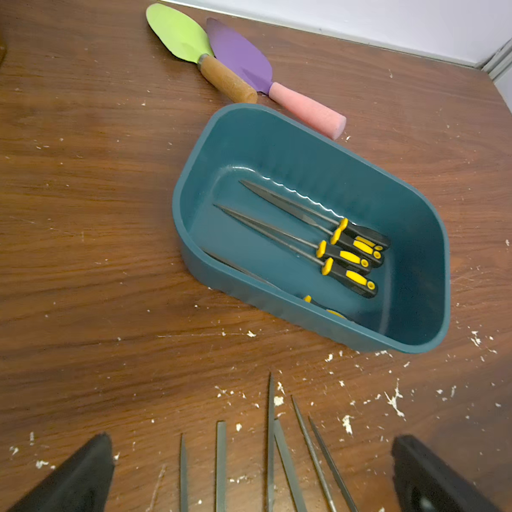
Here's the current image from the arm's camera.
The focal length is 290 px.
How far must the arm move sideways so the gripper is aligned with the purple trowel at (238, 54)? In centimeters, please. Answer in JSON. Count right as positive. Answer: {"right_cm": -1.3}
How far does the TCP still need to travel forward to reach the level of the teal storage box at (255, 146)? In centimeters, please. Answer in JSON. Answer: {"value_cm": 24.4}
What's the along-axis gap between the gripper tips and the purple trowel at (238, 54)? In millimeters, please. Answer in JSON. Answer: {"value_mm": 391}
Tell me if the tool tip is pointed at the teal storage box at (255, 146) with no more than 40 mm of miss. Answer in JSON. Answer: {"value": false}
